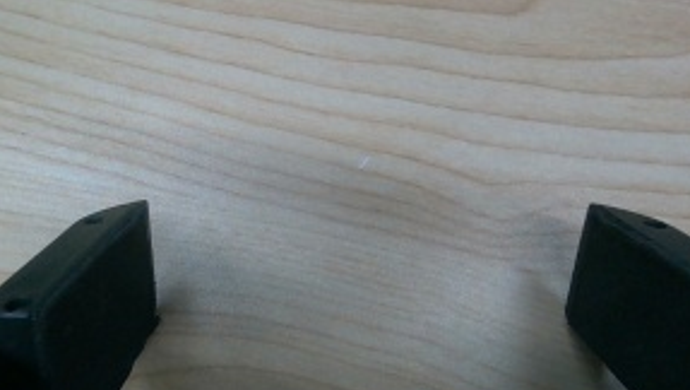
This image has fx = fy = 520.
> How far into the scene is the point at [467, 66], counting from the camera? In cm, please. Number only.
13.4
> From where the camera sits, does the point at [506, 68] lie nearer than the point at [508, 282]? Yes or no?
no
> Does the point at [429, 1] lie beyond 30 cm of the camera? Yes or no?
no
